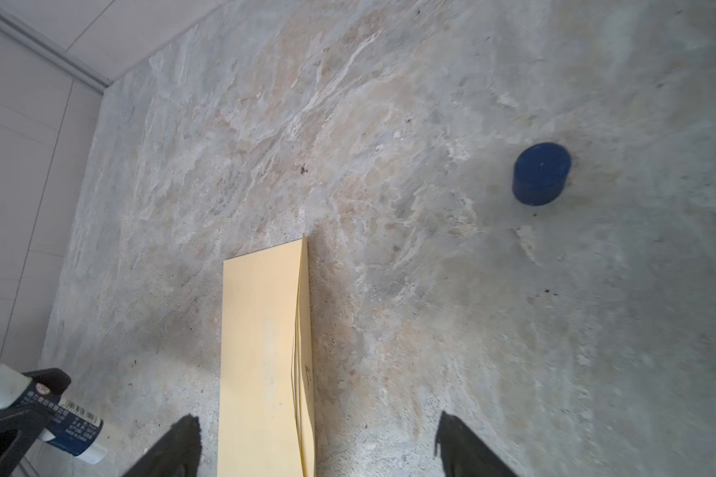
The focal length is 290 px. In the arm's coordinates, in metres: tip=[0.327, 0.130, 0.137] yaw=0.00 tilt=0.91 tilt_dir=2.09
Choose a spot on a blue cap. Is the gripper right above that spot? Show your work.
Blue cap: pixel (541, 173)
Where the gripper would land: (411, 394)
Offset right in the image ≈ 0.088 m
Offset up in the image ≈ 0.111 m
Image right, in the arm's axes = (cos(yaw), sin(yaw)) = (cos(0.00), sin(0.00)) = (1.000, 0.000)
Image up, in the arm's axes = (-sin(yaw), cos(yaw)) = (0.000, 1.000)
Move = offset right * image right + offset up * image up = 0.088 * (1.000, 0.000) + 0.111 * (0.000, 1.000) = (0.088, 0.111) m
Goal = tip + move = (0.327, 0.130) + (0.088, 0.111) = (0.415, 0.241) m
Length of the move = sqrt(0.088^2 + 0.111^2) = 0.142 m
Lined up (within 0.02 m)? 0.142 >= 0.02, so no
